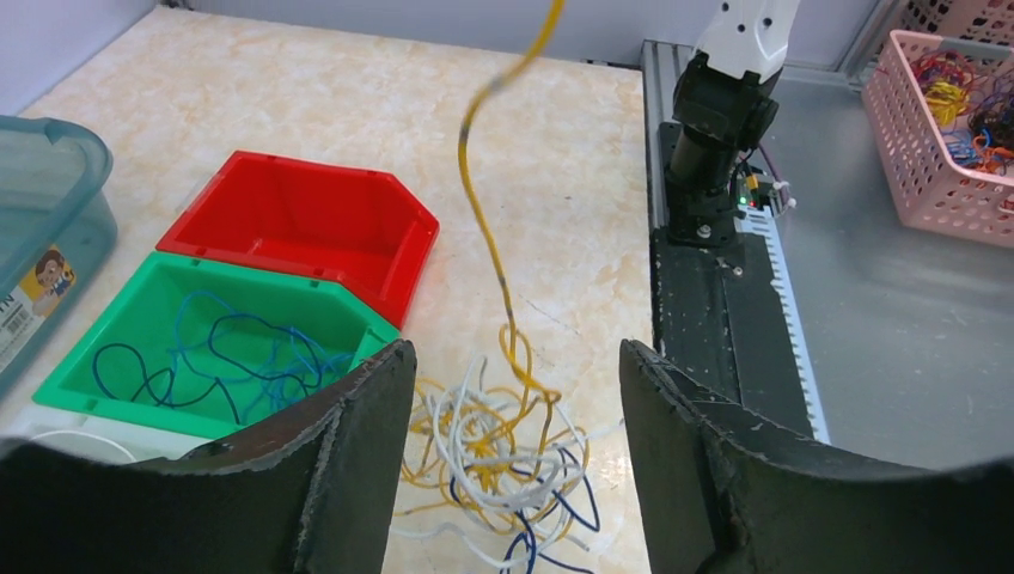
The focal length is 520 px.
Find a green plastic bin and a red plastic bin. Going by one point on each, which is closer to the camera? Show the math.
Green plastic bin: pixel (311, 305), depth: about 36.7 cm
Red plastic bin: pixel (286, 215), depth: about 47.6 cm
Depths: 36.7 < 47.6
Closer to the camera: green plastic bin
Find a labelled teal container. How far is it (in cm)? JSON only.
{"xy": [57, 224], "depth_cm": 37.2}
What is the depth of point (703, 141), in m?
0.499
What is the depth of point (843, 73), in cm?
74.0
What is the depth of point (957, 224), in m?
0.526
